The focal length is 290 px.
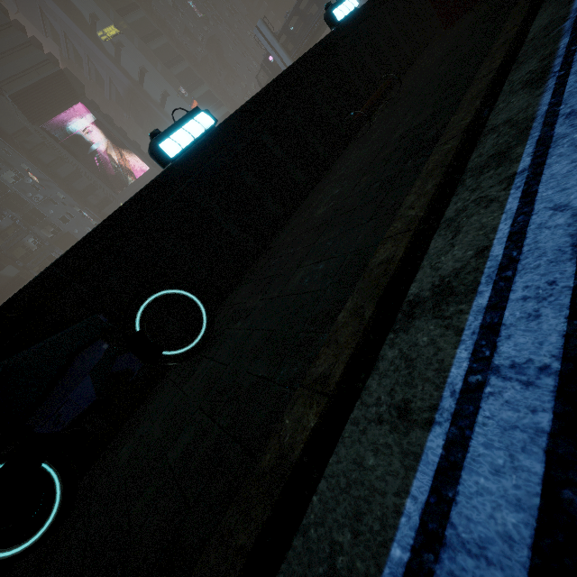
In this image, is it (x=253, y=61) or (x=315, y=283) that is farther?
(x=253, y=61)

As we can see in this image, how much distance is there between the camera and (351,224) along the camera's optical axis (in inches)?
115

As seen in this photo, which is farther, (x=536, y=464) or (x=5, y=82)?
(x=5, y=82)

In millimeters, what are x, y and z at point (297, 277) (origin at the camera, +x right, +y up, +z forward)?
(98, 116, 2979)

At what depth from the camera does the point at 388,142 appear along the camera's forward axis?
4148 mm

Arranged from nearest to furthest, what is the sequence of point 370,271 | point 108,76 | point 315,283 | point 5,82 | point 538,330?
point 538,330 → point 370,271 → point 315,283 → point 5,82 → point 108,76

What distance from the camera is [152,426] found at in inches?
118

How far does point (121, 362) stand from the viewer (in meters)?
3.29

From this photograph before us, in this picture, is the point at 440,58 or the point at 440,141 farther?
the point at 440,58

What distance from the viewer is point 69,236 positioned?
1997 inches

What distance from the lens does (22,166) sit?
150 ft

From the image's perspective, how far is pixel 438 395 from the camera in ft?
3.48

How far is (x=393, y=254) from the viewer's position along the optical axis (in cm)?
192

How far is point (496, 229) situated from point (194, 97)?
263 ft

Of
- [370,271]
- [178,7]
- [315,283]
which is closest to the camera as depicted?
[370,271]

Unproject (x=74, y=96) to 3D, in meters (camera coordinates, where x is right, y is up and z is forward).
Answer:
(-36.18, 32.53, 48.75)

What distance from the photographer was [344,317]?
1808 mm

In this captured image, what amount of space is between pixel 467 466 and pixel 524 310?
0.59 m

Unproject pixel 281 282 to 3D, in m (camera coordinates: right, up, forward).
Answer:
(-0.08, 0.07, 3.23)

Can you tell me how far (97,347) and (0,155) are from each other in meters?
62.8

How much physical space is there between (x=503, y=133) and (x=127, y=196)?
60255mm

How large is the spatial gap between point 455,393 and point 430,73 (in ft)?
21.9

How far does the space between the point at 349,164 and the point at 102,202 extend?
60.7 m
